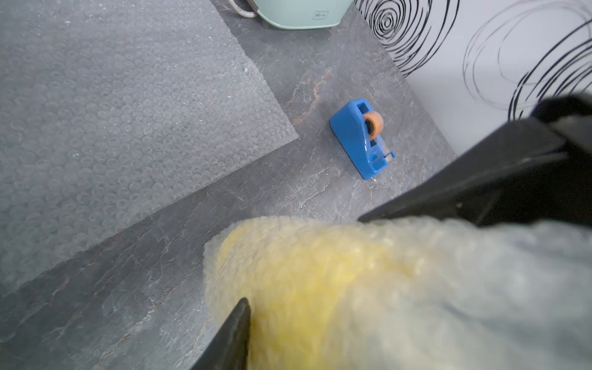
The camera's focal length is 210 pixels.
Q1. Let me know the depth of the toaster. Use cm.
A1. about 33.9 centimeters

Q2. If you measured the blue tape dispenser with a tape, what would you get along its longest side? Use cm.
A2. about 11.5 centimeters

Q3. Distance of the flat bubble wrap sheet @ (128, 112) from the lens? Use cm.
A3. about 21.1 centimeters

